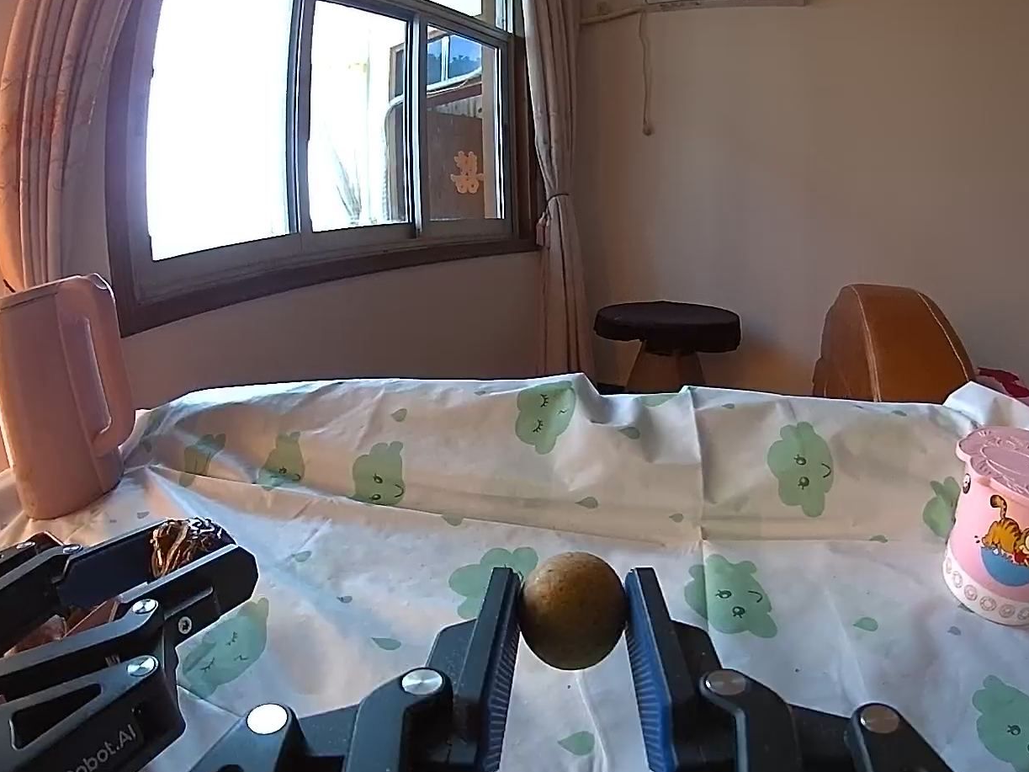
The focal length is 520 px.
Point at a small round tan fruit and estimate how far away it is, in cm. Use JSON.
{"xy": [572, 610], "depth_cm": 10.7}
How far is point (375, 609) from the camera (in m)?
0.245
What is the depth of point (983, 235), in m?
1.551
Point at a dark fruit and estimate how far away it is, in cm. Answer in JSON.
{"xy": [179, 539], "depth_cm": 13.1}
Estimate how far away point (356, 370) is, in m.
1.503
